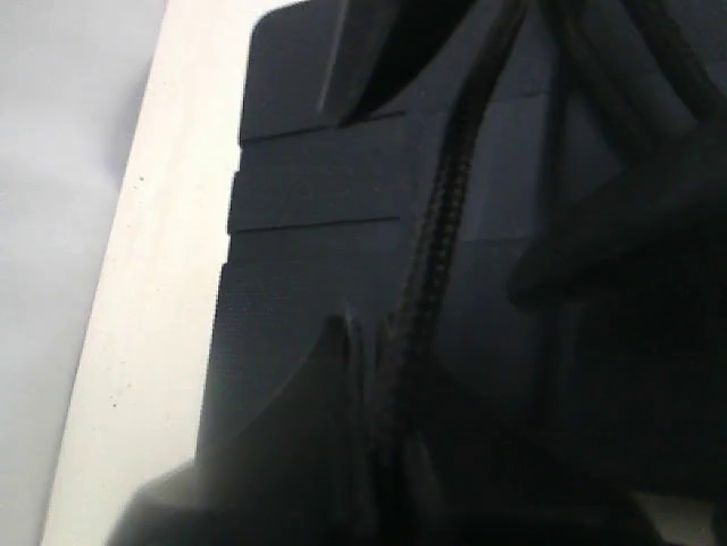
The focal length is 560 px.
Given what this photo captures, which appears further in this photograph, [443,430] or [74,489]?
[74,489]

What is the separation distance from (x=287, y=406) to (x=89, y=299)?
32.1 centimetres

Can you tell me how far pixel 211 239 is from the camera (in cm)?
31.9

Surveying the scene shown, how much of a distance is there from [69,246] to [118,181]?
5.5 cm

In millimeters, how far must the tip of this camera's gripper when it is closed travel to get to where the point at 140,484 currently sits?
236

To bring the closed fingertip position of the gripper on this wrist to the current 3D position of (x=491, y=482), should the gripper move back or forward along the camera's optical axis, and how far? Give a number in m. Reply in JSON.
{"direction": "back", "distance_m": 0.059}

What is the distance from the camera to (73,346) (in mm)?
353

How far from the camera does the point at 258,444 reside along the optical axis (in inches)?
2.74

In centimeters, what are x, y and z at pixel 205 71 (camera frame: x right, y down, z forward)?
(-10.0, -11.3, 36.1)

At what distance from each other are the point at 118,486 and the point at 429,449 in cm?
29.8

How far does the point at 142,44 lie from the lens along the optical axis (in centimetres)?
39.5

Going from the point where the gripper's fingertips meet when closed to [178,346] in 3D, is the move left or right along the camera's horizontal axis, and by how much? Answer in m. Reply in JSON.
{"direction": "left", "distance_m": 0.103}

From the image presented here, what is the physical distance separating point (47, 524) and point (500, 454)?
36.2 cm

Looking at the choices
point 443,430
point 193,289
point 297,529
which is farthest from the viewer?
point 193,289

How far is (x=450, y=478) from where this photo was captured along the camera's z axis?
0.203ft

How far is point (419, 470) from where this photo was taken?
6.5 centimetres

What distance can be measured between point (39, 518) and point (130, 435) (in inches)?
3.49

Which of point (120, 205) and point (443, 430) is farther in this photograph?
point (120, 205)

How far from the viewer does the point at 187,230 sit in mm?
332

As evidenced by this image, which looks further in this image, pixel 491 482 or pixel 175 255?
pixel 175 255

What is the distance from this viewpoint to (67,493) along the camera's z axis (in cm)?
33.0

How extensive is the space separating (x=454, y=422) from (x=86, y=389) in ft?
1.076

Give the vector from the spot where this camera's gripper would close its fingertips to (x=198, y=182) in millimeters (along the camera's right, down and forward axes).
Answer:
(-100, -71, 218)

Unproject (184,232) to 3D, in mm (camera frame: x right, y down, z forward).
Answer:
(-105, -9, 333)

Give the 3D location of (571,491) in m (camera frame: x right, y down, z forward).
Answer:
(0.022, 0.026, 0.060)

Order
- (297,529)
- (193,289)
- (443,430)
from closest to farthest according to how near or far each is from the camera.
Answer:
1. (297,529)
2. (443,430)
3. (193,289)

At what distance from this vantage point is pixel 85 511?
12.53 inches
